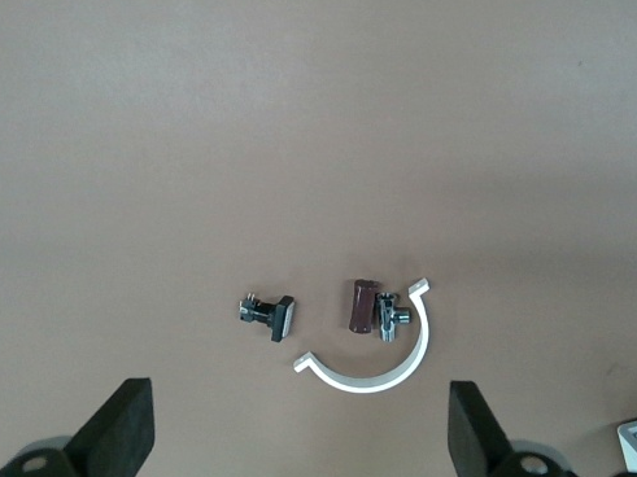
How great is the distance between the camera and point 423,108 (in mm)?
570

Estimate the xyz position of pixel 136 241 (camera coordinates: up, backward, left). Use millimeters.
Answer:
(-3, -631, 226)

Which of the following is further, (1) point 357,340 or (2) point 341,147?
(1) point 357,340

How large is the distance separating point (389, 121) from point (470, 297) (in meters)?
0.239

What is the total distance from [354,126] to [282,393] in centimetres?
35.7

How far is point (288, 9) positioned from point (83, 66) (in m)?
0.248

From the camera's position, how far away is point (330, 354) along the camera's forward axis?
653mm

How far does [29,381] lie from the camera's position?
68.8cm

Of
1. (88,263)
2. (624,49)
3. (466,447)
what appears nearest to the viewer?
(466,447)

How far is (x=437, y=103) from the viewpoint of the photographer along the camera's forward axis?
568mm

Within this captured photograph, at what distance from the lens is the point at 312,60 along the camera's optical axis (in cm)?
56.5

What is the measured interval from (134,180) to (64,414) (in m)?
0.342

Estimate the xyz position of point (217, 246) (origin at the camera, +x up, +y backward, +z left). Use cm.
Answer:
(-1.0, -62.7, 12.5)

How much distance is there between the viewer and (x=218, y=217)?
0.617 meters

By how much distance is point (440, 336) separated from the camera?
2.090 feet

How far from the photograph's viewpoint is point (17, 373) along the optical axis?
2.251 ft

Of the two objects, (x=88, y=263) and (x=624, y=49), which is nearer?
(x=624, y=49)

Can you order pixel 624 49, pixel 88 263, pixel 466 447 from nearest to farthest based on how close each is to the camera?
pixel 466 447 < pixel 624 49 < pixel 88 263

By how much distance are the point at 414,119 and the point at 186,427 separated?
0.501 meters

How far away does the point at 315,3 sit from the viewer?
21.63 inches

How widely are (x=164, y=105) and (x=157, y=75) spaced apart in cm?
3.4

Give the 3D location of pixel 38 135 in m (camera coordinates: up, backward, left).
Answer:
(0.125, -0.606, 0.337)

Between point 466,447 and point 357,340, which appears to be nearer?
point 466,447
